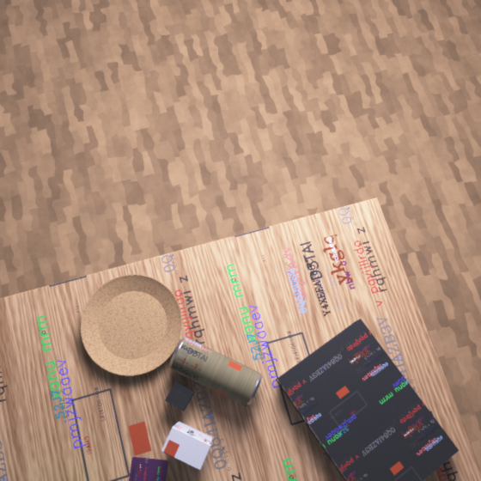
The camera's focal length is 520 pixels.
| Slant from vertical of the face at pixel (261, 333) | 90 deg |
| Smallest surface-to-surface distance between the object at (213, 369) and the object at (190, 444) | 6cm |
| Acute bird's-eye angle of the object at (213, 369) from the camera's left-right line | 25 deg |
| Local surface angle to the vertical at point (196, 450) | 90 deg |
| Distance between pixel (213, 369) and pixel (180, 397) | 7cm |
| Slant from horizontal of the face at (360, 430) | 0 deg |
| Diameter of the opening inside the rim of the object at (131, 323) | 15cm |
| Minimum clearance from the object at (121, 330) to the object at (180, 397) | 3cm |
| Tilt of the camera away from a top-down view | 16 deg |
